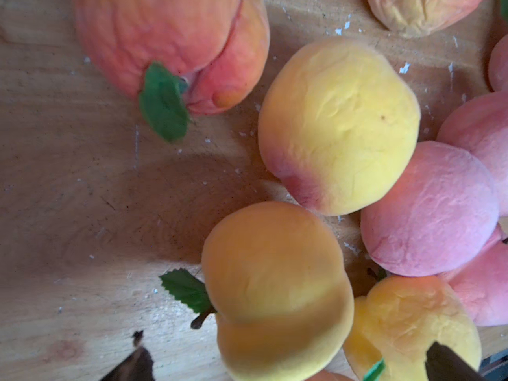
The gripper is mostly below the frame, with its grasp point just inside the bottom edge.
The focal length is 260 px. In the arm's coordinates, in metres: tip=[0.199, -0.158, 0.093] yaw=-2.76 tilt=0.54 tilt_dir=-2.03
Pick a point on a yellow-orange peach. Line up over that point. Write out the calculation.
Yellow-orange peach: at (279, 293)
Where the gripper would land: (271, 347)
Error right in the image ≈ 0.005 m
Error up in the image ≈ 0.020 m
Image right, in the arm's axes = (cos(yaw), sin(yaw)) = (cos(-2.76), sin(-2.76)) = (-0.928, -0.372)
Image up, in the arm's axes = (-sin(yaw), cos(yaw)) = (0.372, -0.928)
Move = error right × image right + error up × image up = 0.005 × (-0.928, -0.372) + 0.020 × (0.372, -0.928) = (0.003, -0.020) m
Target = tip + move = (0.199, -0.158) + (0.003, -0.020) = (0.202, -0.178) m
Distance to move = √(0.003² + (-0.020)²) = 0.02022 m
Lined up to begin with (within 0.02 m)? 0.02022 ≥ 0.02, so no
